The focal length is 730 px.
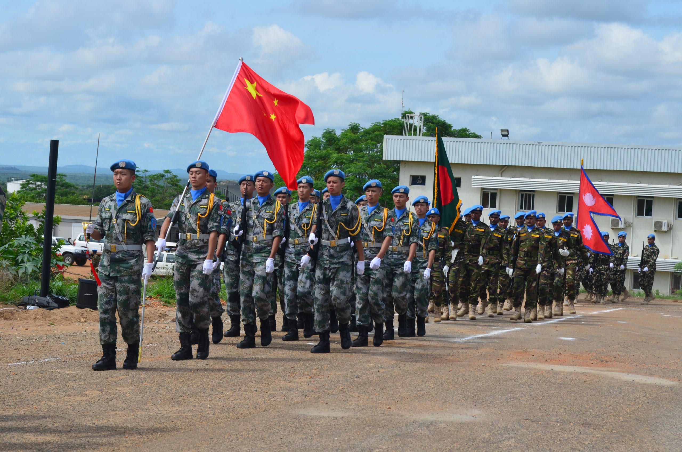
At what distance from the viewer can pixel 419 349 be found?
9539mm

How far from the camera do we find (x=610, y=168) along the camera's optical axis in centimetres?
3959

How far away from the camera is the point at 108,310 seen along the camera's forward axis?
7.40 m

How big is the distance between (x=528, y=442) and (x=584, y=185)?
16.2 metres

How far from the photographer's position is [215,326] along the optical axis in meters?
9.62

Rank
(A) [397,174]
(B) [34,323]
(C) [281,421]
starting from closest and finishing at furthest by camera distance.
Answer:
(C) [281,421] → (B) [34,323] → (A) [397,174]

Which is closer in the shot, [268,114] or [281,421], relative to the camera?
[281,421]

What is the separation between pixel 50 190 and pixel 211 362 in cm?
656

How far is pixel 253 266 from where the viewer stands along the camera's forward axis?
9156 millimetres

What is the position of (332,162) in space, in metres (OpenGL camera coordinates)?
(-0.55, 4.29, -49.41)

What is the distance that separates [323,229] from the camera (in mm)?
8984

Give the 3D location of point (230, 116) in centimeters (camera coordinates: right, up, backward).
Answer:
(-147, 146, -965)

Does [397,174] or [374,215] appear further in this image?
[397,174]

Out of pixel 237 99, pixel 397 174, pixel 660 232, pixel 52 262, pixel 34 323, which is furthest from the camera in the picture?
pixel 397 174

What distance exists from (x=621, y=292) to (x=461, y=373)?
1898 centimetres

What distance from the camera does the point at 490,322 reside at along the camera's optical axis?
46.0ft

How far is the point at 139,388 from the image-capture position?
21.7 feet

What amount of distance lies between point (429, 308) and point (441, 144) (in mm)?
3354

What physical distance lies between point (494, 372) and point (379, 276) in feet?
7.53

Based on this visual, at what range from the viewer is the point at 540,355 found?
30.7ft

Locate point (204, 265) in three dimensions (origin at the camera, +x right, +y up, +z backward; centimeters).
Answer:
(-149, -43, -789)

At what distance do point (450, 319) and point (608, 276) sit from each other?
1017 centimetres

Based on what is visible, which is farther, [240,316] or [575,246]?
[575,246]
